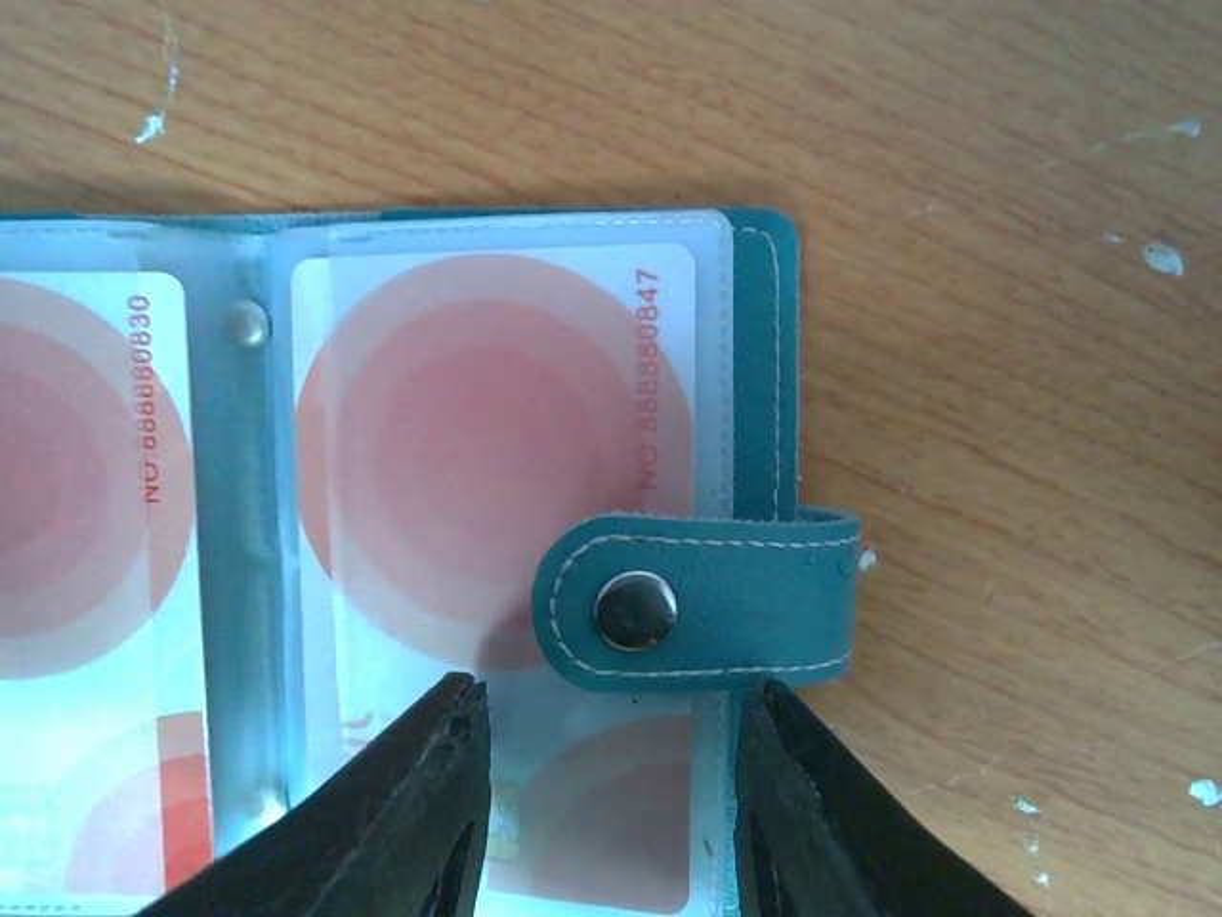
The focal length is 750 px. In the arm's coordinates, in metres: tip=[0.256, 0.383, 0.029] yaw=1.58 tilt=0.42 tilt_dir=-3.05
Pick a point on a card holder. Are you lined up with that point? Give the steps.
Card holder: at (325, 319)
Where the gripper would land: (621, 709)
Offset right in the image ≈ -0.038 m
Offset up in the image ≈ 0.049 m
Image right, in the arm's axes = (cos(yaw), sin(yaw)) = (cos(1.58), sin(1.58)) = (-0.009, 1.000)
Image up, in the arm's axes = (-sin(yaw), cos(yaw)) = (-1.000, -0.009)
Move = offset right * image right + offset up * image up = -0.038 * (-0.009, 1.000) + 0.049 * (-1.000, -0.009) = (-0.049, -0.038) m
Target = tip + move = (0.256, 0.383) + (-0.049, -0.038) = (0.207, 0.345) m
Distance to move = sqrt((-0.049)^2 + (-0.038)^2) = 0.062 m
Lined up (within 0.02 m)? 0.062 >= 0.02, so no
